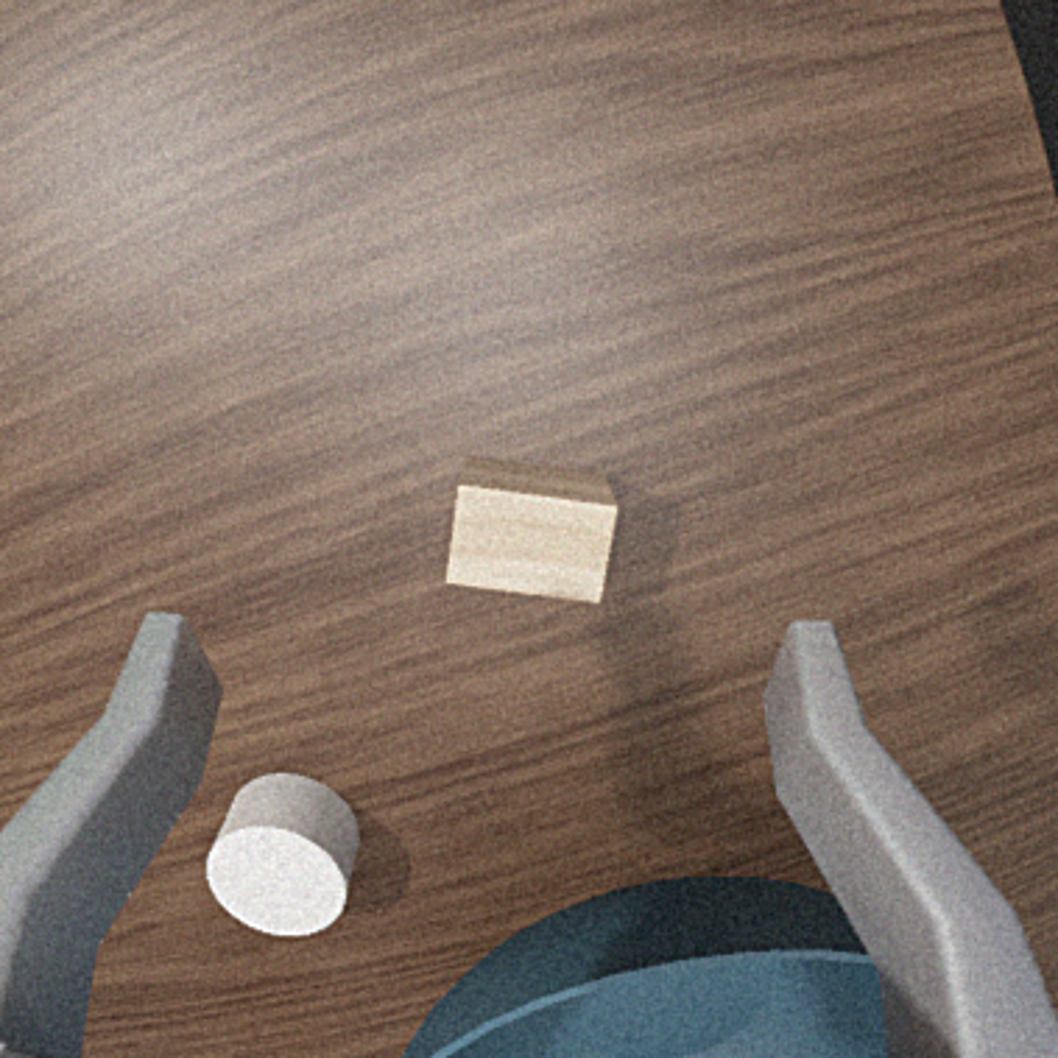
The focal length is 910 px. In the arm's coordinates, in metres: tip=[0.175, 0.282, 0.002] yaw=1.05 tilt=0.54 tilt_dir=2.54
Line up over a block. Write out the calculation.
Block: pixel (531, 529)
Spot straight below the gripper: (495, 497)
Error right in the image ~ 0.008 m
Error up in the image ~ -0.008 m
Image right, in the arm's axes = (cos(yaw), sin(yaw)) = (cos(1.05), sin(1.05)) = (0.498, 0.867)
Image up, in the arm's axes = (-sin(yaw), cos(yaw)) = (-0.867, 0.498)
Move = error right * image right + error up * image up = 0.008 * (0.498, 0.867) + (-0.008) * (-0.867, 0.498) = (0.011, 0.003) m
Target = tip + move = (0.175, 0.282) + (0.011, 0.003) = (0.186, 0.285) m
Distance to move = sqrt(0.011**2 + 0.003**2) = 0.011 m
Lined up already (within 0.02 m)? 0.011 < 0.02, so yes
